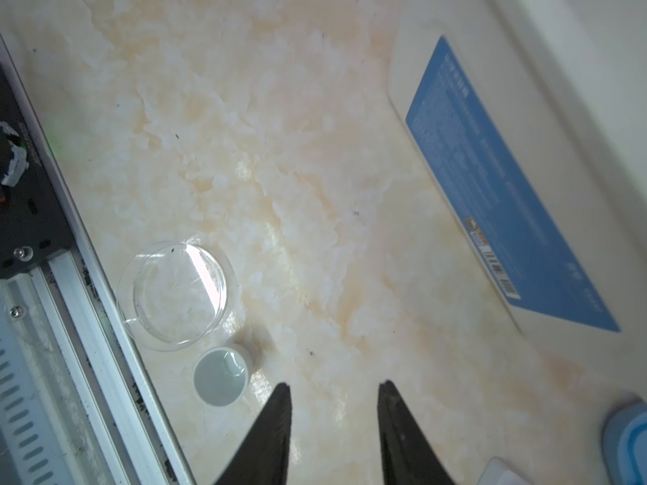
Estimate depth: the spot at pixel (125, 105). 27.4 centimeters
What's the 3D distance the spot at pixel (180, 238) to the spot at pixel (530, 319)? 31.4 centimeters
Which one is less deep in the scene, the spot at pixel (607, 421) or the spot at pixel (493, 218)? the spot at pixel (493, 218)
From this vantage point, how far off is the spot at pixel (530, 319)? 21.5 centimeters
